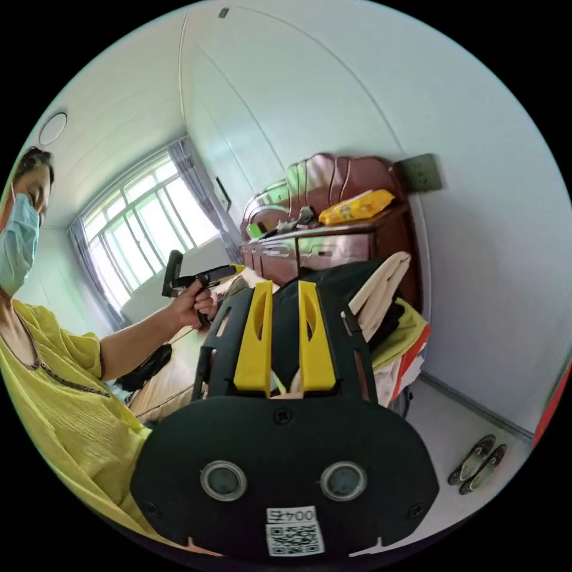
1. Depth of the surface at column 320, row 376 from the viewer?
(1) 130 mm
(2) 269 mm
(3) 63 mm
(3)
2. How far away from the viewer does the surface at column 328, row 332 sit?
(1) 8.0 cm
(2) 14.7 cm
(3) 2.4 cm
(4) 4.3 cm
(1)
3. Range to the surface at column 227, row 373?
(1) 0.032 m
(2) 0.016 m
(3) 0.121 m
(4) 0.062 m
(4)
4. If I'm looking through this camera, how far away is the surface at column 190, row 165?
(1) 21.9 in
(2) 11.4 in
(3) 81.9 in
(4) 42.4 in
(3)
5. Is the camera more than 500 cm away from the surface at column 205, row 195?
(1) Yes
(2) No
(2)
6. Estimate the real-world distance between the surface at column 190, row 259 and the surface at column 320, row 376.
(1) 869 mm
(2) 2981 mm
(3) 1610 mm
(2)
